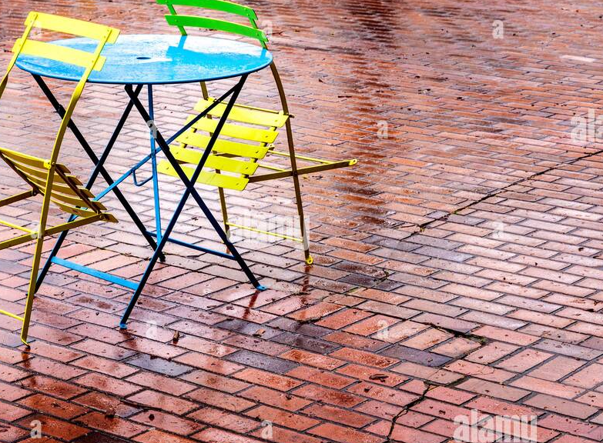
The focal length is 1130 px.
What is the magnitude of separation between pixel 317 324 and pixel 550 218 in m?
1.75

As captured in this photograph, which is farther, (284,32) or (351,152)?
(284,32)

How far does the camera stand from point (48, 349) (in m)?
4.62

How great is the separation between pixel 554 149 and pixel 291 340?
305cm

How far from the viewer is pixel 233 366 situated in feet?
14.7

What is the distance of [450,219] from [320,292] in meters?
1.14

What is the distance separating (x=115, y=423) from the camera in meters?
4.07

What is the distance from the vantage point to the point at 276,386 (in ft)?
14.2

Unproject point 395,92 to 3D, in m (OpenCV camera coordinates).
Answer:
(0.70, -0.96, 8.50)

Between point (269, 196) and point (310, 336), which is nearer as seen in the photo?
point (310, 336)

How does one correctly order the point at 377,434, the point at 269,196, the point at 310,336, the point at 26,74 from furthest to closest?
the point at 26,74
the point at 269,196
the point at 310,336
the point at 377,434

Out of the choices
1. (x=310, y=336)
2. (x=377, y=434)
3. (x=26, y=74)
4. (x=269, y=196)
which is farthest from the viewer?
(x=26, y=74)

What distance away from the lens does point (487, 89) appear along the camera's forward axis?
8527 mm

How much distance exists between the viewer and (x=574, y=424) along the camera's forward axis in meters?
4.05

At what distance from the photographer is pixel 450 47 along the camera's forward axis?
9945 mm

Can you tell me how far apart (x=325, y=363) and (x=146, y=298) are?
3.34 ft

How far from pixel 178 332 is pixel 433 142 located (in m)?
3.01

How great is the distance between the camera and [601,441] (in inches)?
156

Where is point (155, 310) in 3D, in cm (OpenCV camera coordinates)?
(-65, 39, 499)

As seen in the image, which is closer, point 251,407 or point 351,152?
point 251,407

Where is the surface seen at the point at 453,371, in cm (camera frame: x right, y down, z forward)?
(60, 59, 445)

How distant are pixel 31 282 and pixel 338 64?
5.22 metres

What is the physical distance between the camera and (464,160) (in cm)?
693
